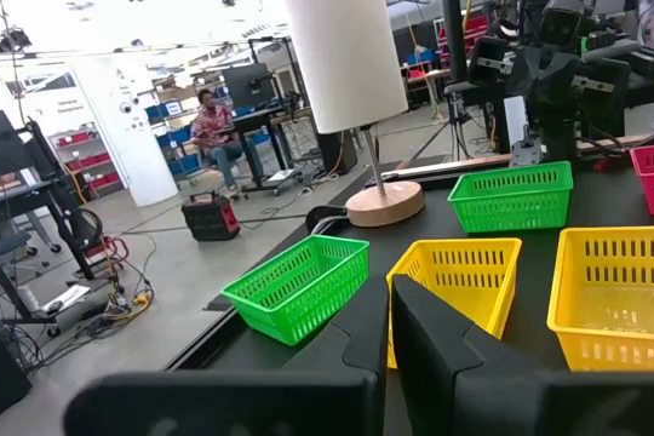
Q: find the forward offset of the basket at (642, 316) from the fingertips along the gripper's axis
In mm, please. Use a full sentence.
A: Depth-wise, along the approach, the basket at (642, 316) lies in front of the fingers by 198mm.
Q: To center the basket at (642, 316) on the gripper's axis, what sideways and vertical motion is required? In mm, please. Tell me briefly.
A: Move 244mm to the right and 140mm down.
